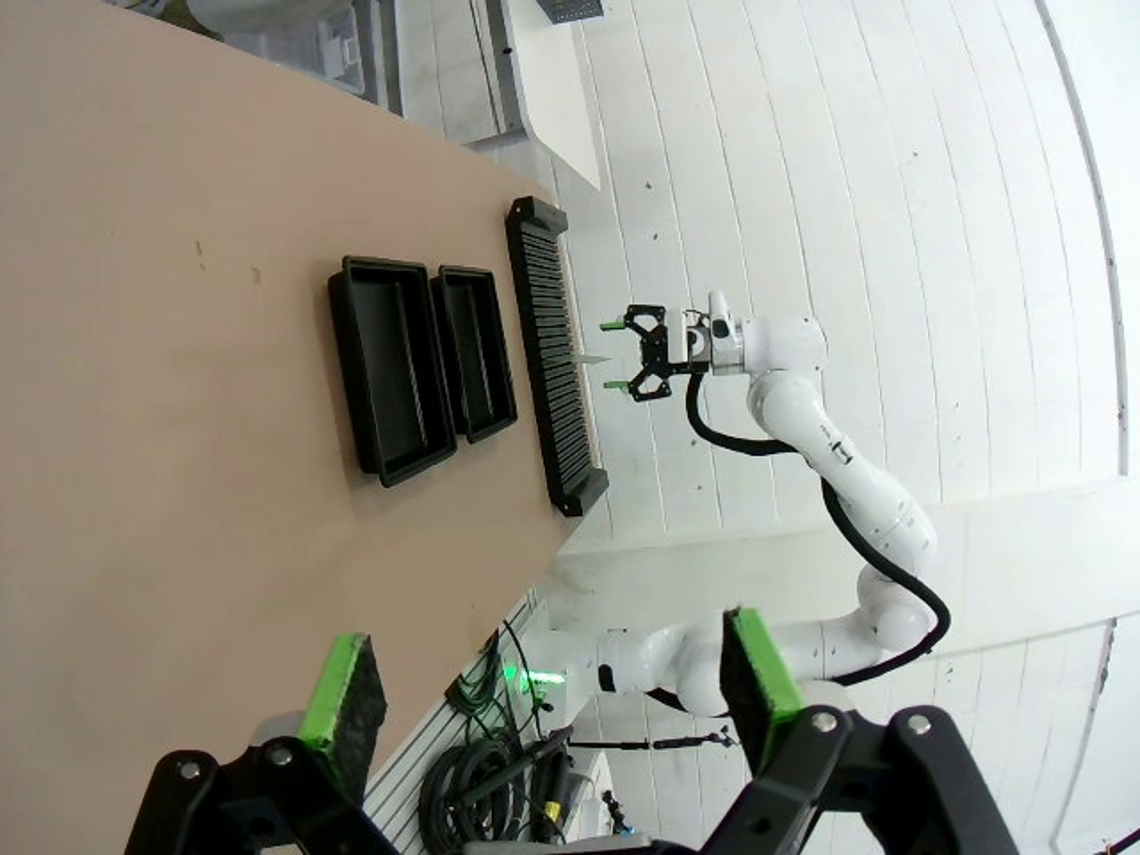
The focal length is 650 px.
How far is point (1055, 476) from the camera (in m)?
1.78
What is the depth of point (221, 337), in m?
0.38
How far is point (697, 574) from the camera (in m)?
2.10
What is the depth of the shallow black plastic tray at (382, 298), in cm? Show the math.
Real size ≈ 19.1 cm
Opposite edges: (373, 259), (410, 475)
Apparent size = √((410 - 373)² + (475 - 259)²) = 219 px
Distance = focal length · real size / apparent size = 650 · 19.1 / 219 = 56.7 cm
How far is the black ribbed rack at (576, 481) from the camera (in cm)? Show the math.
Real size ≈ 47.6 cm
Opposite edges: (532, 198), (581, 515)
Apparent size = √((581 - 532)² + (515 - 198)²) = 321 px
Distance = focal length · real size / apparent size = 650 · 47.6 / 321 = 96.4 cm
